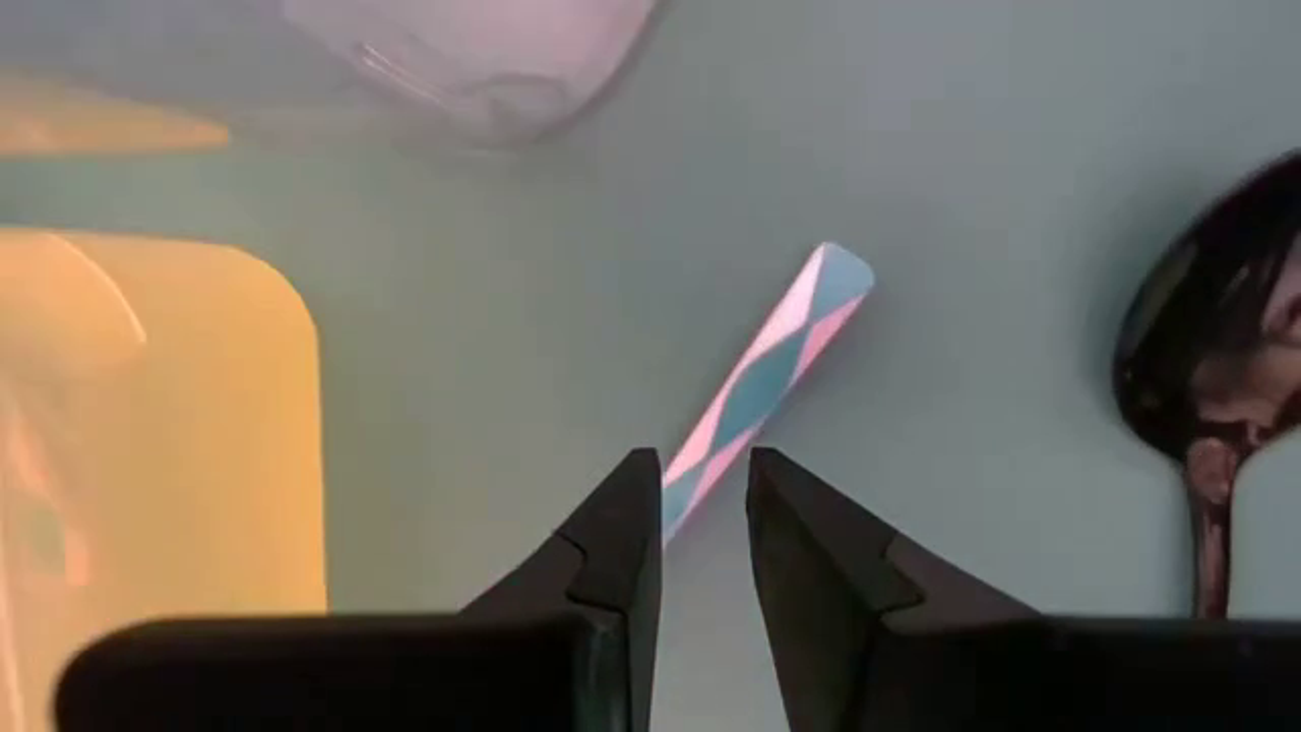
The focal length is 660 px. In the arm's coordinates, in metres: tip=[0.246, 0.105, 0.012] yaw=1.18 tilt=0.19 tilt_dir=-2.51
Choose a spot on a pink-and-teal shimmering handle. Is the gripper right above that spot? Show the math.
Pink-and-teal shimmering handle: pixel (783, 356)
Spot straight below the gripper: (718, 437)
Error right in the picture ≈ 0.012 m
Error up in the picture ≈ 0.016 m
Picture right, in the arm's axes = (cos(yaw), sin(yaw)) = (cos(1.18), sin(1.18)) = (0.381, 0.925)
Picture up, in the arm's axes = (-sin(yaw), cos(yaw)) = (-0.925, 0.381)
Move = error right × picture right + error up × picture up = 0.012 × (0.381, 0.925) + 0.016 × (-0.925, 0.381) = (-0.010, 0.017) m
Goal = tip + move = (0.246, 0.105) + (-0.010, 0.017) = (0.236, 0.122) m
Length of the move = √((-0.010)² + 0.017²) = 0.01972 m
Lined up (within 0.02 m)? 0.01972 < 0.02, so yes
